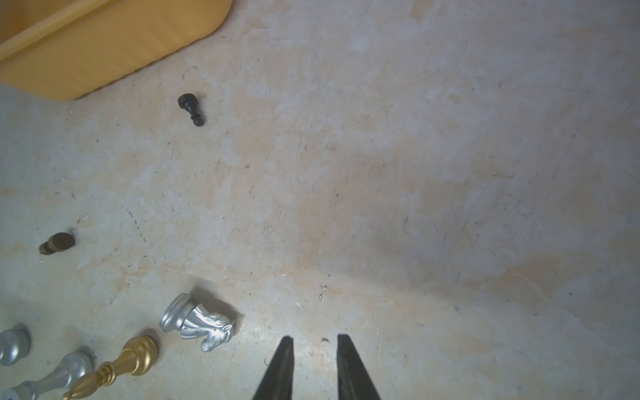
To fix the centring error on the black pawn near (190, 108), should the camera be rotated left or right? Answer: left
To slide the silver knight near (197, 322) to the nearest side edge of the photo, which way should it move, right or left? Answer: left
